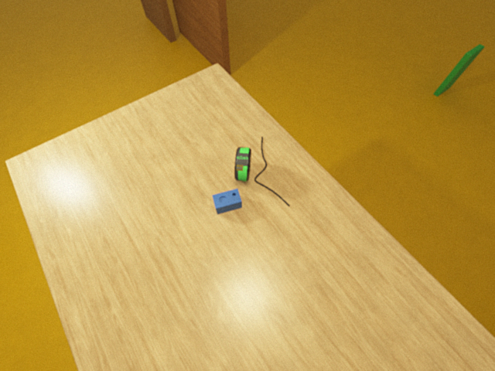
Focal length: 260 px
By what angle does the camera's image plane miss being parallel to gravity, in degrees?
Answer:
Approx. 62°.
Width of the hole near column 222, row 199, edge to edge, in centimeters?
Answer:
Approx. 1.8 cm.
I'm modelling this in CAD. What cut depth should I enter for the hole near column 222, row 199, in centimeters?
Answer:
Approx. 0.4 cm.
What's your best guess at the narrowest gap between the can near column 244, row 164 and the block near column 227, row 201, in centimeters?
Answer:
Approx. 2.4 cm.
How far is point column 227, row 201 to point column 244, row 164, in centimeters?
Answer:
Approx. 9.7 cm.
